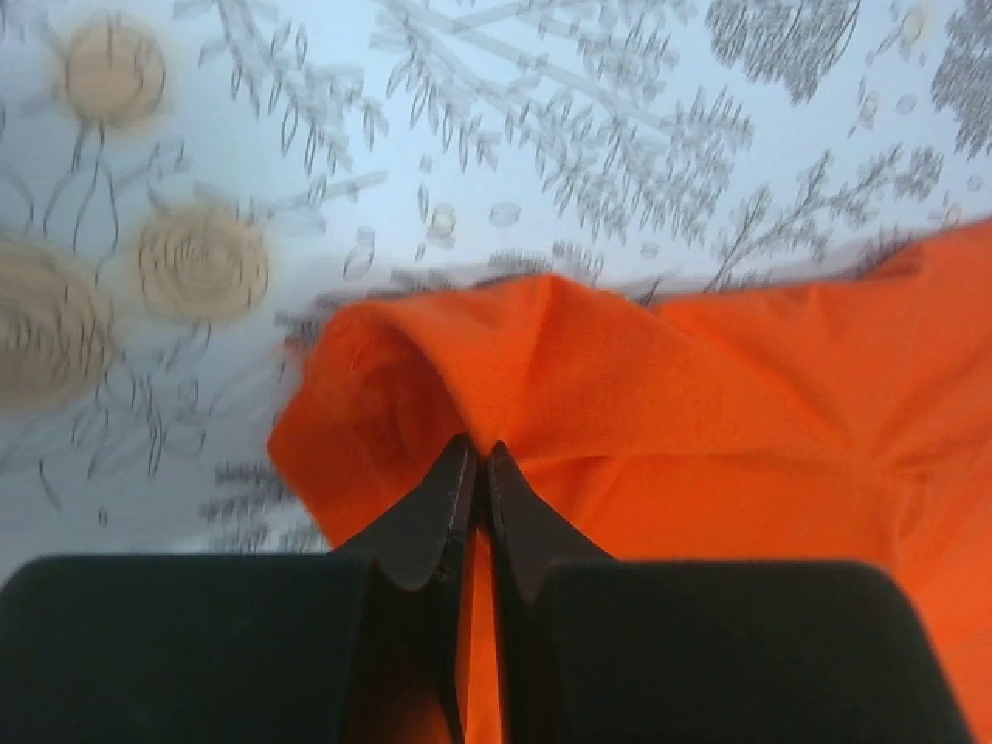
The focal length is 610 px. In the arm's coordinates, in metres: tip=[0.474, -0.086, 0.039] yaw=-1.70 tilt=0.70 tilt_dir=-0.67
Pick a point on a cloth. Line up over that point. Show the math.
Cloth: pixel (811, 419)
Going straight down, the gripper lands at: (449, 423)
Offset right in the picture ≈ 0.126 m
Offset up in the picture ≈ -0.013 m
Picture right, in the arm's axes = (cos(yaw), sin(yaw)) = (cos(-1.70), sin(-1.70)) = (-0.129, -0.992)
Picture up, in the arm's axes = (-sin(yaw), cos(yaw)) = (0.992, -0.129)
Move = offset right × picture right + offset up × picture up = 0.126 × (-0.129, -0.992) + (-0.013) × (0.992, -0.129) = (-0.029, -0.123) m
Target = tip + move = (0.474, -0.086) + (-0.029, -0.123) = (0.445, -0.209) m
Length of the move = √((-0.029)² + (-0.123)²) = 0.126 m
Lined up to begin with (within 0.02 m)? 0.126 ≥ 0.02, so no
